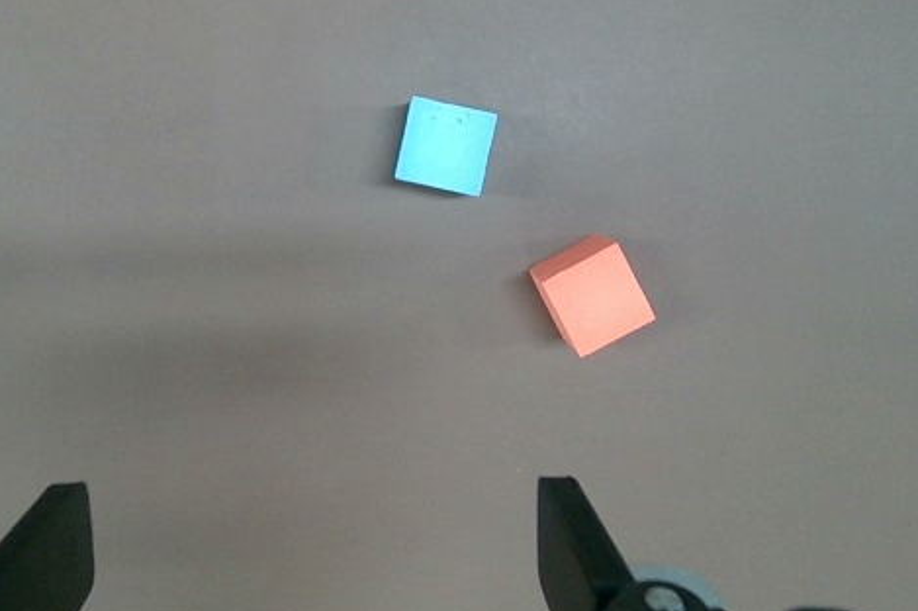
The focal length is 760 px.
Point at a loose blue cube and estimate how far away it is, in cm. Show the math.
Position in the image: (445, 147)
Edge pixels: (399, 137), (489, 156)
Span in the image = √((489 − 399)² + (156 − 137)²) = 92 px
Actual span ≈ 6.4 cm
Depth = focal length × actual span ÷ span in the image = 760 × 6.4 ÷ 92 = 52.9 cm
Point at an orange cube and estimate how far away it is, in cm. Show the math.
Position in the image: (592, 296)
Edge pixels: (568, 246), (615, 341)
Span in the image = √((615 − 568)² + (341 − 246)²) = 106 px
Actual span ≈ 7.7 cm
Depth = focal length × actual span ÷ span in the image = 760 × 7.7 ÷ 106 = 55.2 cm
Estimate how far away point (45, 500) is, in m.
0.140
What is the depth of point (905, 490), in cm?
60.0
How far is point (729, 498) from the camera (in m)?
0.604
